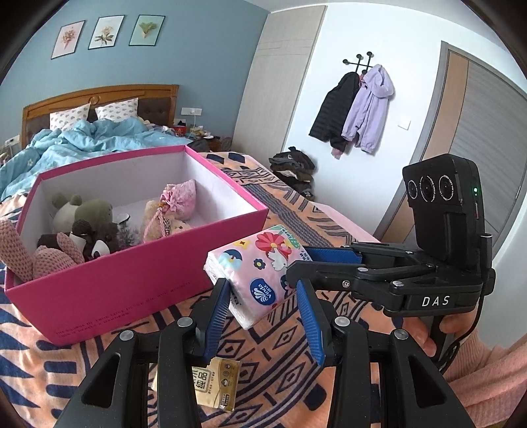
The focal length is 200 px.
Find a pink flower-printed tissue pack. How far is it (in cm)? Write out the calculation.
Pixel: (255, 263)
Opposite edges: (238, 240), (282, 301)
Span in pixels = sqrt((282 - 238)^2 + (301 - 240)^2) = 75 px
True span: about 5.0 cm
Distance = focal length * true span / span in pixels = 200 * 5.0 / 75 = 13.3 cm
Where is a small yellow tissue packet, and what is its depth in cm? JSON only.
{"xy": [214, 382], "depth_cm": 13.7}
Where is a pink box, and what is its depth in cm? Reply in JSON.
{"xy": [128, 180], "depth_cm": 29.5}
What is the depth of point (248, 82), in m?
1.925
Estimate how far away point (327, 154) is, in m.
1.556
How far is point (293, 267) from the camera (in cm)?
12.6
